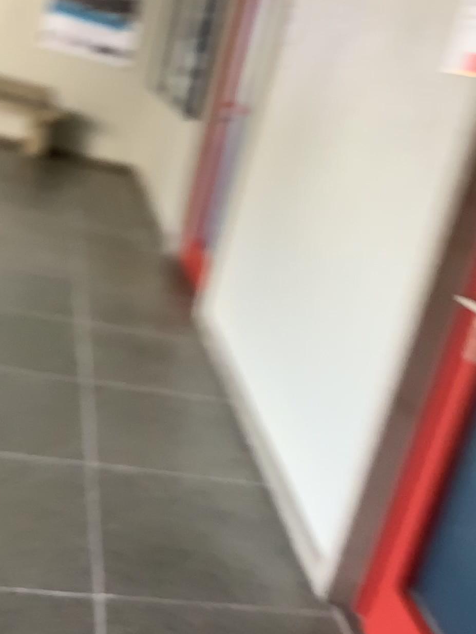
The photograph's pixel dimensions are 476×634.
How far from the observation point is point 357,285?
267 cm

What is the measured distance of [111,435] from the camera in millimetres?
3023

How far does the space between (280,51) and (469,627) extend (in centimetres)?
290

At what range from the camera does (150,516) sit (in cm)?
258

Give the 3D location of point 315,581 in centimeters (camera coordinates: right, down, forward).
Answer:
(23, 78, 245)

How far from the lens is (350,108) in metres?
3.03

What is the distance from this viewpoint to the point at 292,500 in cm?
282

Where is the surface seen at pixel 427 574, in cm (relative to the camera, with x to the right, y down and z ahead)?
(59, 81, 262)

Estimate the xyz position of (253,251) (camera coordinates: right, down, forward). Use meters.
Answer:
(0.08, -0.32, 3.98)

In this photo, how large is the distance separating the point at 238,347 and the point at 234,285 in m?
0.44

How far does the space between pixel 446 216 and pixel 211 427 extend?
151cm

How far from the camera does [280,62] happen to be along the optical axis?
4.14m

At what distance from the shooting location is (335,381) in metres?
2.69

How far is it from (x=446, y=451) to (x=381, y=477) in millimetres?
262

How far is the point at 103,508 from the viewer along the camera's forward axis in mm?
2556

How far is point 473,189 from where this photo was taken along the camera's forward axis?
6.71 feet
